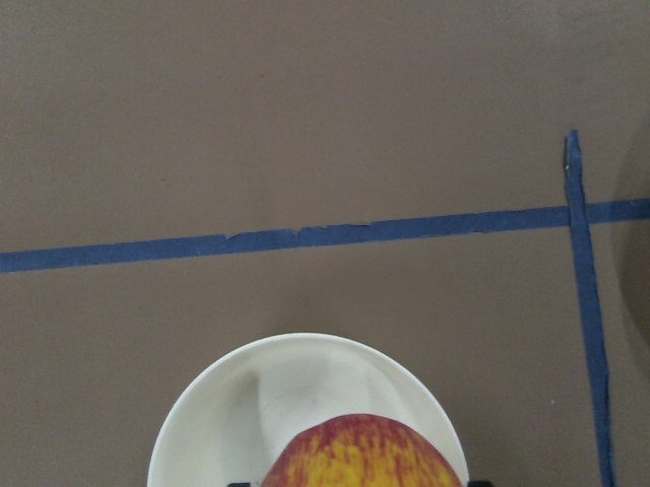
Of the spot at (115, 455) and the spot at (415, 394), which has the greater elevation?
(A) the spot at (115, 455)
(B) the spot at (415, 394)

(B) the spot at (415, 394)

